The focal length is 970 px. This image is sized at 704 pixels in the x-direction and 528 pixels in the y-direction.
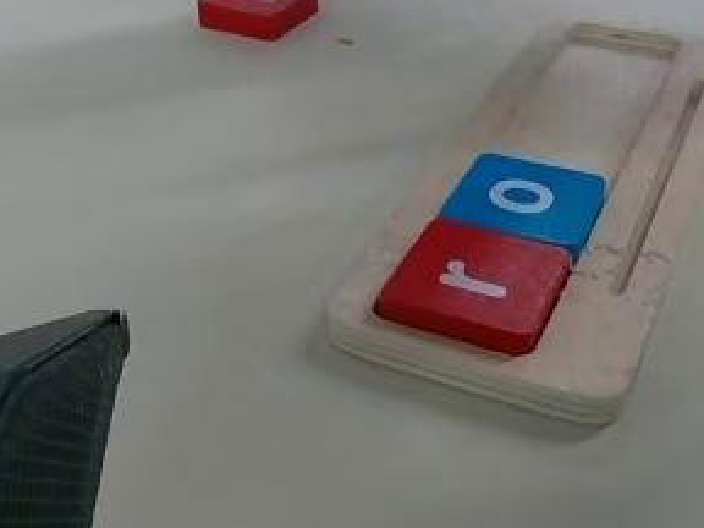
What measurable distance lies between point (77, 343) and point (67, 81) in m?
0.218

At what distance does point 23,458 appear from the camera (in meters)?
0.074

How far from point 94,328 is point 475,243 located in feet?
0.378

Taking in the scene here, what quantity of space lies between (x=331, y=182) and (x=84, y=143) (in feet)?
0.225

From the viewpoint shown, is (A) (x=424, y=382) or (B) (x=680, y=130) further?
(B) (x=680, y=130)

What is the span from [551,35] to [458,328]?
0.496ft

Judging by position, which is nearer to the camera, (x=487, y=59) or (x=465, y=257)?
(x=465, y=257)

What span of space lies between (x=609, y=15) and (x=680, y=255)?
0.451ft

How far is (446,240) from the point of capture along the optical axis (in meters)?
0.198

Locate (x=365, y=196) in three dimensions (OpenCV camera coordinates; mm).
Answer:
(3, -16, 235)

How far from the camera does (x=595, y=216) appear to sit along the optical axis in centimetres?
20.8

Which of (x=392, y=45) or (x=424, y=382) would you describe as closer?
(x=424, y=382)

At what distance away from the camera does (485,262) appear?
0.191 metres

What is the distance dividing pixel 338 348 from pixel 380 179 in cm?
6.5

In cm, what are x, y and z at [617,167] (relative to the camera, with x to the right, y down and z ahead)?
(6.4, -2.3, 23.4)

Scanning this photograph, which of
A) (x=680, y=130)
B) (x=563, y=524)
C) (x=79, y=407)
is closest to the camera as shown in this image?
(x=79, y=407)

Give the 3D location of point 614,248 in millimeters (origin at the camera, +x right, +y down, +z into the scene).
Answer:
(55, -3, 203)

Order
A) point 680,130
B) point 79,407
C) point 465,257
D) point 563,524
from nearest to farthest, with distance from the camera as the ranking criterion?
1. point 79,407
2. point 563,524
3. point 465,257
4. point 680,130

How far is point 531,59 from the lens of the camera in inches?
11.16

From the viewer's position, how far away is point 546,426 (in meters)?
0.170

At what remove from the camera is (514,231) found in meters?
0.201

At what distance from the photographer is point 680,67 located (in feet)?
0.908

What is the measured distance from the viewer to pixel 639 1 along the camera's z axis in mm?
331
